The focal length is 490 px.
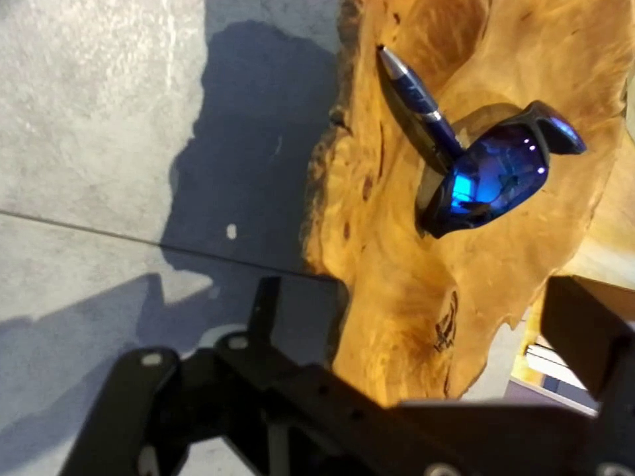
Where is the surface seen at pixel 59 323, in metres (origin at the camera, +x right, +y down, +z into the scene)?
(-0.082, 0.027, 0.155)

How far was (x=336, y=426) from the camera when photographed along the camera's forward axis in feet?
0.268

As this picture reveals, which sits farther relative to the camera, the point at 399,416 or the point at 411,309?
the point at 411,309

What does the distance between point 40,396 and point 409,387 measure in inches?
6.19

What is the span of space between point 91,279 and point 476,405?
0.124 metres

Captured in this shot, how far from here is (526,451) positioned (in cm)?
8.3

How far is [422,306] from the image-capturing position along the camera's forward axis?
242 millimetres

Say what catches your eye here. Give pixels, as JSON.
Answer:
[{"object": "wooden bowl", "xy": [477, 264]}, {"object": "dark pen", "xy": [422, 98]}]

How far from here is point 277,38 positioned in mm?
187

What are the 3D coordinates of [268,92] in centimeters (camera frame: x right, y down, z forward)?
(-1.9, -5.7, 19.0)

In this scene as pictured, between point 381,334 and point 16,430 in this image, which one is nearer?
point 16,430

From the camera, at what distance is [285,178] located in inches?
8.08

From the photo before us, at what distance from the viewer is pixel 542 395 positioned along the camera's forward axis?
1.124 m

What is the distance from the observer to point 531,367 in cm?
261.2

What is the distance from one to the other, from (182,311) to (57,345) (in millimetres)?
43

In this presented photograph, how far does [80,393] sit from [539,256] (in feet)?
0.878

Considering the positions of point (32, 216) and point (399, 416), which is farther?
point (32, 216)

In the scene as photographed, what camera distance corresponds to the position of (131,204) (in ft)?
0.532
